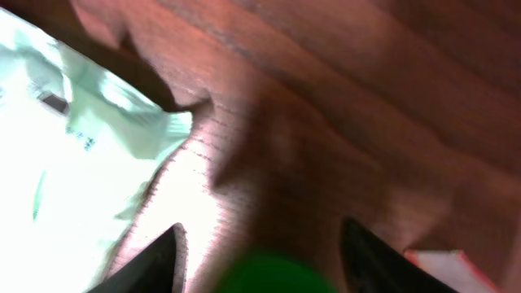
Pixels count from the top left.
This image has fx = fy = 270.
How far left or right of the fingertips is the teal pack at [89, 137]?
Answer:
left: 5.2 centimeters
